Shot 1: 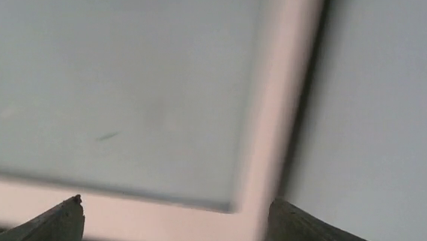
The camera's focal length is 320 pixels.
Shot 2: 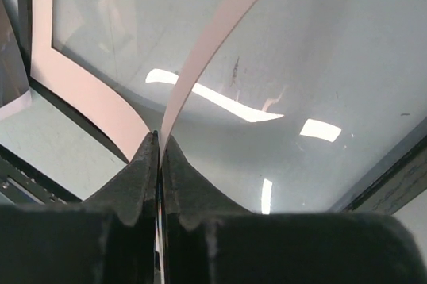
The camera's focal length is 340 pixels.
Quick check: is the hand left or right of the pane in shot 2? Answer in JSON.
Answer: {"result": "left"}
